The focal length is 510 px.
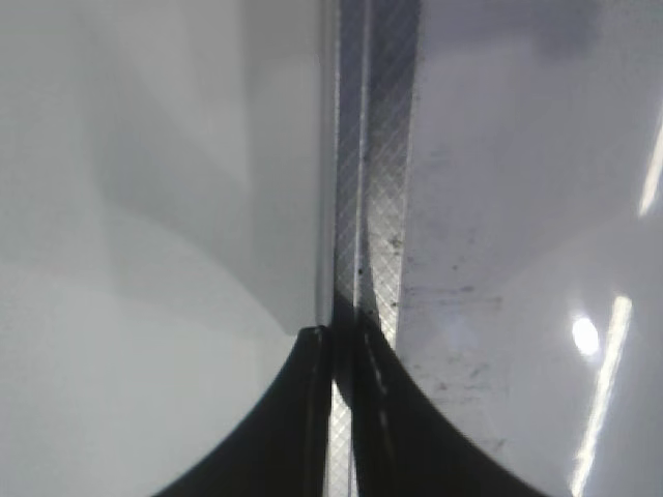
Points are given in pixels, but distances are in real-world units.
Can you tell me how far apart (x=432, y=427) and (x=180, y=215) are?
6.6 centimetres

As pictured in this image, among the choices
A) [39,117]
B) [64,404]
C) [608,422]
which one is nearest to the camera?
[39,117]

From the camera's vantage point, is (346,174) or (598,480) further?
(598,480)

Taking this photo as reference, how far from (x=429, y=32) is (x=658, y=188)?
0.07 metres

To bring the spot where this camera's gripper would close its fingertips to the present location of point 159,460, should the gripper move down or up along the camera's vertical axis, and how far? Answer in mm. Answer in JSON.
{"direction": "down", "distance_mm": 28}

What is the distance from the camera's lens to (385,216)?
11.4 cm

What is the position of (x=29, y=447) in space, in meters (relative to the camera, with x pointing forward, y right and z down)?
(0.126, -0.074, 0.053)

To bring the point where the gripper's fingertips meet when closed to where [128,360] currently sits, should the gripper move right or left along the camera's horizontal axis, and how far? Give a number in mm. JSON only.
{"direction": "left", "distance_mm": 50}

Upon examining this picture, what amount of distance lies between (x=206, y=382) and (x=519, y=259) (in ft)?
0.27

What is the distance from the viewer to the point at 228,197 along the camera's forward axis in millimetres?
110

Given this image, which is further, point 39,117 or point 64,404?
point 64,404

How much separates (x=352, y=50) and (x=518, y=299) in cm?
7.3

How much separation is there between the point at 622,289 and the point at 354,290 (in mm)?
71

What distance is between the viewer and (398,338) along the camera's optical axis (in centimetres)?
12.6

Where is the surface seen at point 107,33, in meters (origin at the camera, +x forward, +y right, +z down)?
(0.094, -0.041, -0.036)

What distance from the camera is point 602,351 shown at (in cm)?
13.9

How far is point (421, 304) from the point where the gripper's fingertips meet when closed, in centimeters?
2.4

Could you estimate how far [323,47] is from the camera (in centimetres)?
10.1

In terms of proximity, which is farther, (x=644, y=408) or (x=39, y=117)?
(x=644, y=408)

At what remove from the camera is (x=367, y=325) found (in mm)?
119

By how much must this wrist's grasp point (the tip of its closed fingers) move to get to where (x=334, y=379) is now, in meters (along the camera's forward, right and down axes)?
(0.007, -0.002, 0.005)

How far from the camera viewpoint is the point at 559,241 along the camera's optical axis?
0.404ft

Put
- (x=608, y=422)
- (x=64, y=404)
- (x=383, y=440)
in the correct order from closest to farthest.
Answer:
(x=383, y=440) < (x=64, y=404) < (x=608, y=422)

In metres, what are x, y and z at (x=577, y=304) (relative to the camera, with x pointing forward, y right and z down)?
(0.131, 0.063, 0.019)

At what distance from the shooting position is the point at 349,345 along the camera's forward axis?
0.12 metres

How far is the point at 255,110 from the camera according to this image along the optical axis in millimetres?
104
